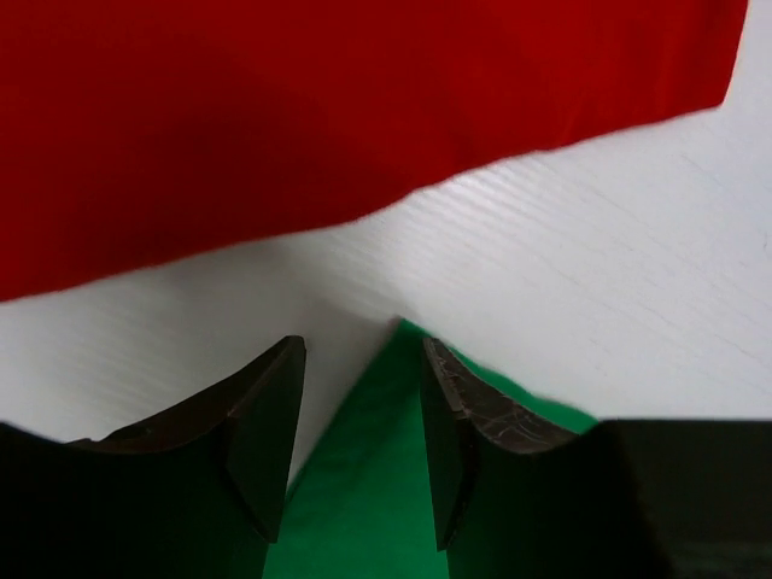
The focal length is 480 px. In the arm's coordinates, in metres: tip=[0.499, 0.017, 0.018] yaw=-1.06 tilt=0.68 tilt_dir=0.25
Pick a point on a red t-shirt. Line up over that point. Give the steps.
Red t-shirt: pixel (303, 109)
Going straight down, the gripper lands at: (358, 343)
Error right in the image ≈ -0.017 m
Error up in the image ≈ 0.066 m
Image right, in the arm's axes = (cos(yaw), sin(yaw)) = (cos(-1.06), sin(-1.06)) = (0.489, -0.872)
Image up, in the arm's axes = (-sin(yaw), cos(yaw)) = (0.872, 0.489)
Move = error right × image right + error up × image up = -0.017 × (0.489, -0.872) + 0.066 × (0.872, 0.489) = (0.049, 0.047) m
Goal = tip + move = (0.499, 0.017) + (0.049, 0.047) = (0.548, 0.064) m
Distance to move = √(0.049² + 0.047²) = 0.068 m
Lined up already (within 0.02 m)? 0.068 ≥ 0.02, so no
